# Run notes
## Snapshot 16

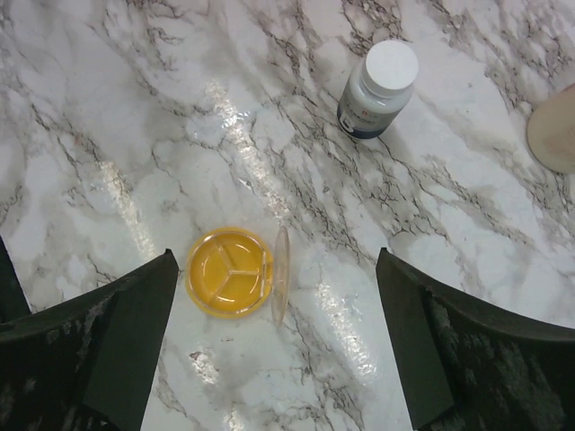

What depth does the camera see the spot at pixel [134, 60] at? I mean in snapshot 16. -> ~0.333 m
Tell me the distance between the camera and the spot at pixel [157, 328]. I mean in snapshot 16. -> ~0.128 m
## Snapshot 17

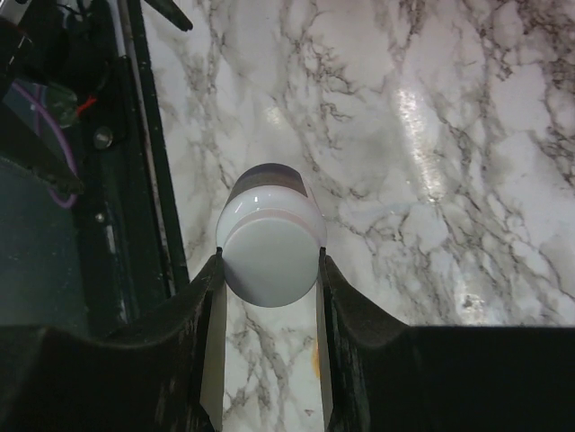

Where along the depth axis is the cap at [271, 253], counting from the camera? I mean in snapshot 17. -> ~0.135 m
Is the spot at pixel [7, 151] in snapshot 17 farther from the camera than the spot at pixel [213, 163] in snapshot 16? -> nope
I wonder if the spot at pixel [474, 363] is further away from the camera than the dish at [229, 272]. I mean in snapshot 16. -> nope
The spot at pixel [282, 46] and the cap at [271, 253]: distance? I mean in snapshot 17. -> ~0.310 m
